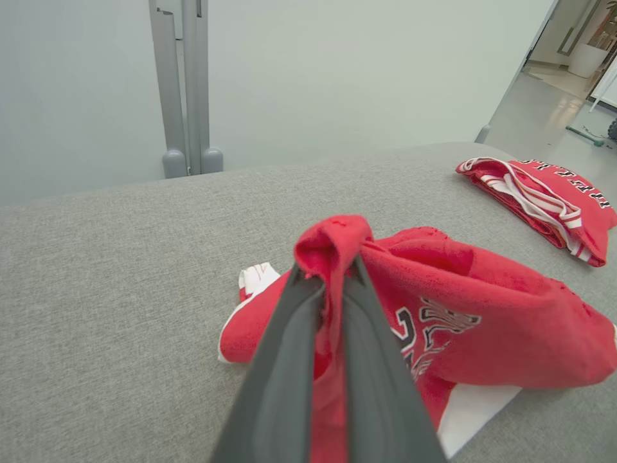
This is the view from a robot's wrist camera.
| depth at the surface at (108, 126) | 20.2 inches |
| the surface at (436, 339) compared to the metal post @ (198, 94), nearer | The surface at (436, 339) |
| camera range to the surface at (160, 217) | 10.8 inches |
| the surface at (164, 359) camera distance | 7.2 inches |
| closer: the surface at (152, 62) or the surface at (363, 204) | The surface at (363, 204) |
